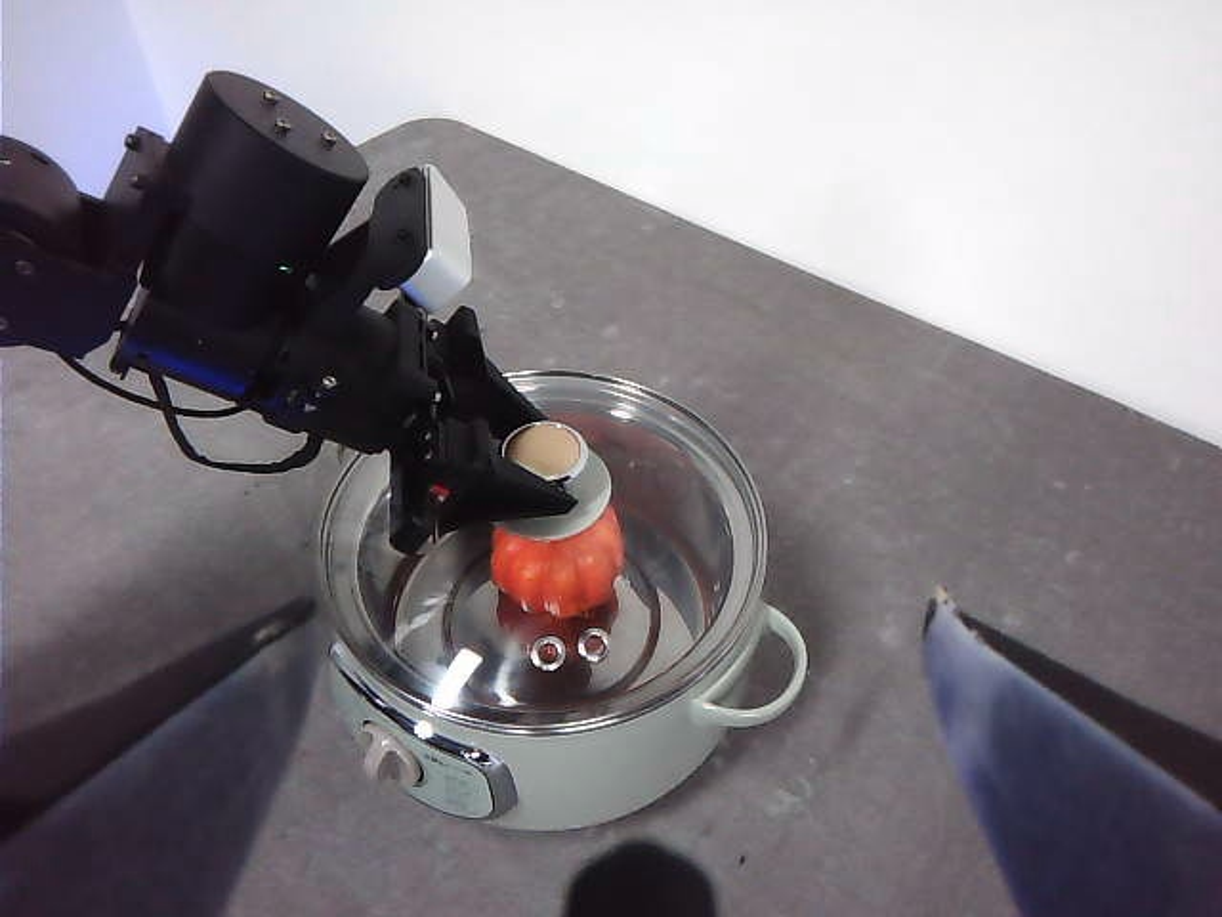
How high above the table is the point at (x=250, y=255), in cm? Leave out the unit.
32
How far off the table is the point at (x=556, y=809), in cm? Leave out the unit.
6
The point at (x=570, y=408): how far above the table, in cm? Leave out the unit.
13
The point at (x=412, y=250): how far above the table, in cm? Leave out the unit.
32
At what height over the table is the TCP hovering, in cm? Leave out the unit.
39
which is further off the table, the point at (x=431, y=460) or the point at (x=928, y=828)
point at (x=431, y=460)
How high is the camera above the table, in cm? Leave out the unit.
51
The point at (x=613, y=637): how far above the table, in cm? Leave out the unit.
3
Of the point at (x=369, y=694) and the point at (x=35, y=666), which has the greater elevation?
point at (x=369, y=694)
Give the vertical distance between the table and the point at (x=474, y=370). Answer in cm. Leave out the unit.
22
